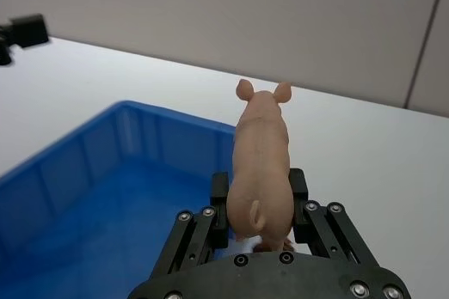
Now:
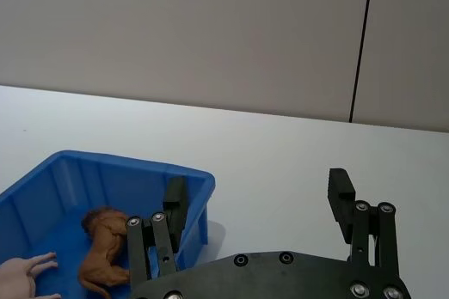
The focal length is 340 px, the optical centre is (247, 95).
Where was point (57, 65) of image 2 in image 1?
[121, 25]
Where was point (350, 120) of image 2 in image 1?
[405, 106]
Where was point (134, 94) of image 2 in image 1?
[190, 58]
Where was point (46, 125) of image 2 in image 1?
[107, 78]
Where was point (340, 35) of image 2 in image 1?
[406, 16]
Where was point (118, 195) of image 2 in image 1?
[171, 148]
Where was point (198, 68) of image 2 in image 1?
[254, 38]
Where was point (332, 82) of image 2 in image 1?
[391, 65]
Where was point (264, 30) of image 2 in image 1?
[326, 5]
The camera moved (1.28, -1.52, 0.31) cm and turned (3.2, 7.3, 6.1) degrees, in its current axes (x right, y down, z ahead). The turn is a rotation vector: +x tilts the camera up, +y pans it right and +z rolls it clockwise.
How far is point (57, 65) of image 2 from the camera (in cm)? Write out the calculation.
Match in image 1: (121, 25)
Lens distortion: small
With the camera's turn undone = (121, 25) rotated by (-3.2, -7.3, -6.1) degrees = (64, 58)
Parallax in x = 64 - 57 = 7 px, too small to triangulate
Estimated depth ≈ 63.0 cm
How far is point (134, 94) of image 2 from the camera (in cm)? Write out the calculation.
Match in image 1: (190, 58)
Lens distortion: small
With the camera's turn undone = (190, 58) rotated by (-3.2, -7.3, -6.1) degrees = (142, 85)
Parallax in y = 85 - 94 = -9 px, too small to triangulate
Estimated depth ≈ 62.4 cm
